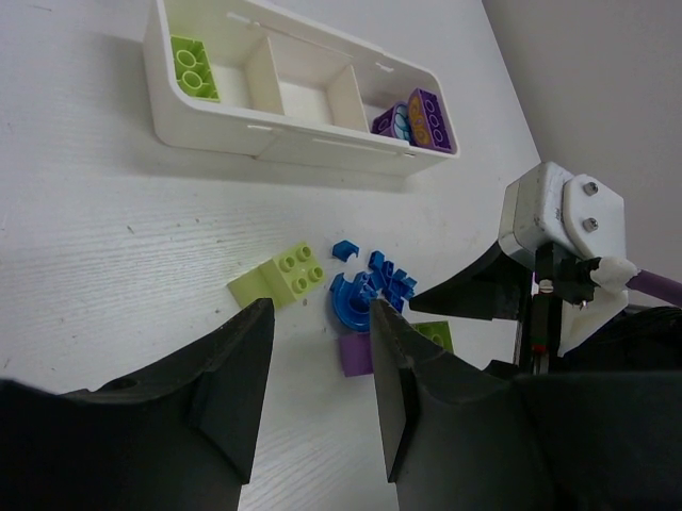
**Question:** If a crop box centered on the purple brick located at (427, 121) were slid until it was centered on the four-stud lime-green brick located at (292, 274), would it slide left or right?
**Answer:** left

**Question:** If the camera were pointing due north, would the four-stud lime-green brick located at (292, 274) be east or west of the purple brick located at (427, 121)?
**Answer:** west

**Question:** Ranking the objects by how close they appear to the image's bottom edge, closest first, does the purple brick located at (427, 121) rank above the four-stud lime-green brick located at (292, 274)?
**Answer:** no

**Question:** If the purple brick located at (427, 121) is ranked as less distant from the camera than the four-stud lime-green brick located at (292, 274), is that ranking correct or wrong?
**Answer:** wrong

